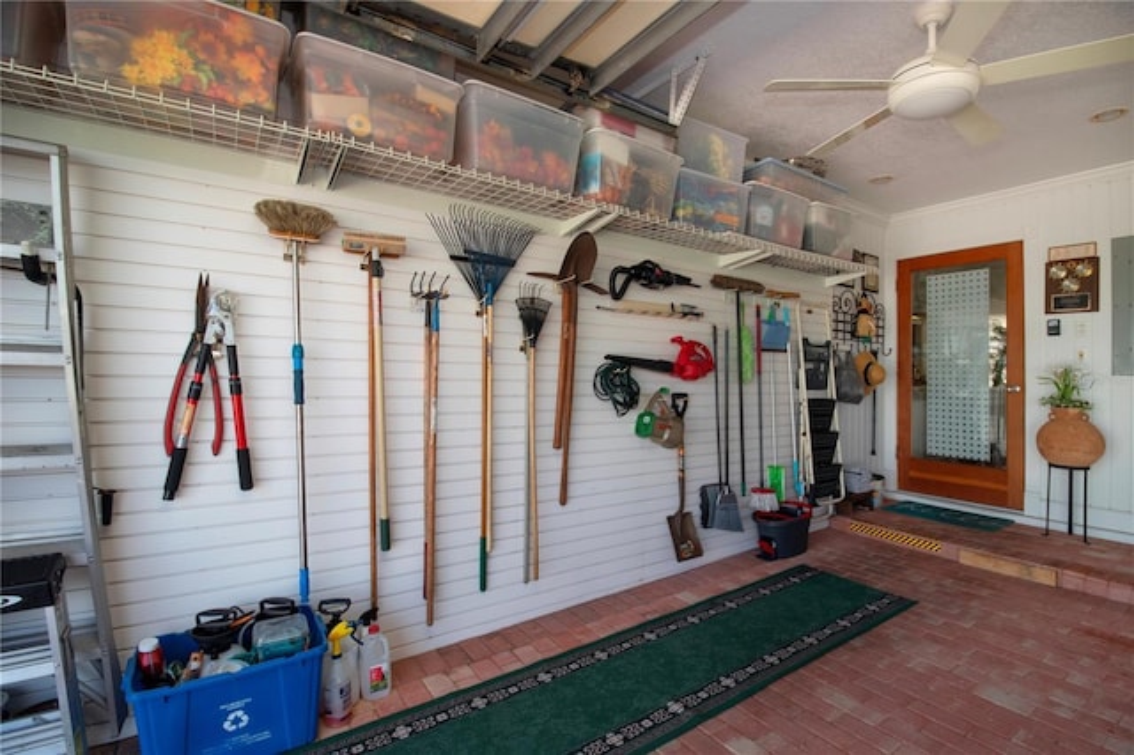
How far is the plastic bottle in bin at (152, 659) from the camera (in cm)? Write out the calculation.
Endpoints: (146, 637), (154, 686)
Actual span ~ 16.8 cm
Span in the image = sqrt((154 - 146)**2 + (686 - 637)**2) = 50 px
Focal length ~ 520 px
Depth = focal length * actual span / span in the image = 520 * 16.8 / 50 = 174.7 cm
